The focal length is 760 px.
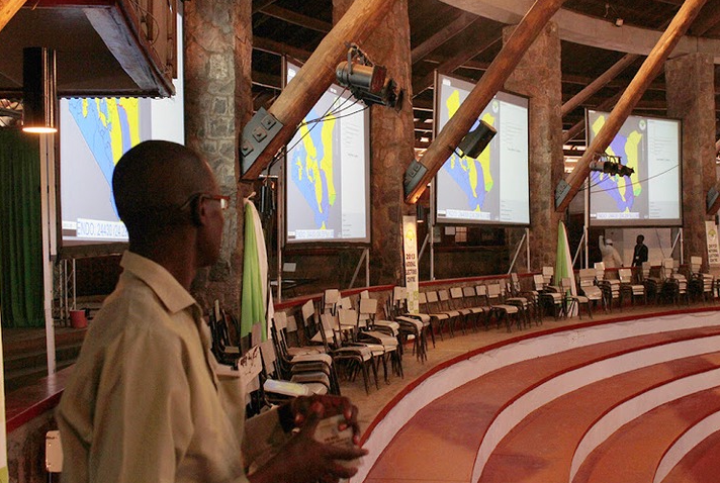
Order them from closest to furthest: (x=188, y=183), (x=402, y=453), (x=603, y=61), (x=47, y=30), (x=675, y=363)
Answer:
(x=188, y=183) < (x=47, y=30) < (x=402, y=453) < (x=675, y=363) < (x=603, y=61)

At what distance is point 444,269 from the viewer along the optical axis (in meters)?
15.9

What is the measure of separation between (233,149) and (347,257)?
4317mm

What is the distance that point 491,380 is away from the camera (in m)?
7.76

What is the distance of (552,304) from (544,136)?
3.17 meters

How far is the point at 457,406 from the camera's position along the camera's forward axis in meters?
6.58

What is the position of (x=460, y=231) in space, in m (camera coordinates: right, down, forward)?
(2.47, -0.24, 18.72)

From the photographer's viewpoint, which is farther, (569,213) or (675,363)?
(569,213)

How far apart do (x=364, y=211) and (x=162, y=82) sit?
604 cm

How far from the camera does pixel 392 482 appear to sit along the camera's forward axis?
4544mm

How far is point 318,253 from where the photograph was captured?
41.8ft

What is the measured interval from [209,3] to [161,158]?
5314 millimetres

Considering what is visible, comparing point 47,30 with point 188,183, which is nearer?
point 188,183

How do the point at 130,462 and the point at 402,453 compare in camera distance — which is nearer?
the point at 130,462

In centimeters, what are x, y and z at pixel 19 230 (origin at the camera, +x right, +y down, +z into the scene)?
(-408, -13, 913)

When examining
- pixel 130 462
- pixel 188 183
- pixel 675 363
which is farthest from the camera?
pixel 675 363

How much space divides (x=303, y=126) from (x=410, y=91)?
2.83 metres

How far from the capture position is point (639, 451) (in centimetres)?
647

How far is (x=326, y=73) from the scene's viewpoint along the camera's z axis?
6593mm

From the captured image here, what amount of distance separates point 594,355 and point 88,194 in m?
6.65

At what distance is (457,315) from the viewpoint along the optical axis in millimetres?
9985

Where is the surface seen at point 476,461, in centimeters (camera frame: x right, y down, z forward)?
(77, 145, 501)

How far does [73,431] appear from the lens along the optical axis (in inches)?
41.2
